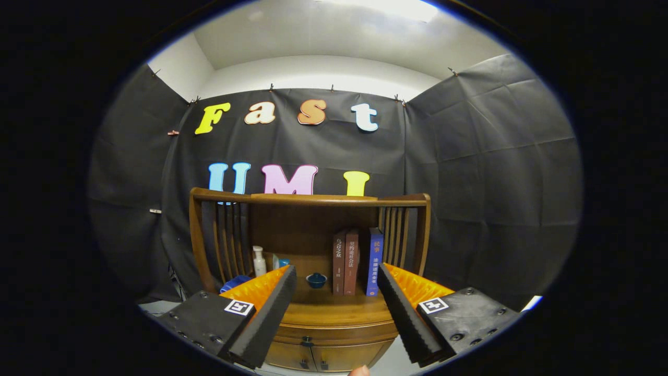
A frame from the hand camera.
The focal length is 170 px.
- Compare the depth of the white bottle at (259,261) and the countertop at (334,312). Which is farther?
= white bottle
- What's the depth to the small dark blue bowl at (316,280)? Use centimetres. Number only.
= 53.1
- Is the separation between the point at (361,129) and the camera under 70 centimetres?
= no
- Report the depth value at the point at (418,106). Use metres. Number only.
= 1.056
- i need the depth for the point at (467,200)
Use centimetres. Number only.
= 68.0
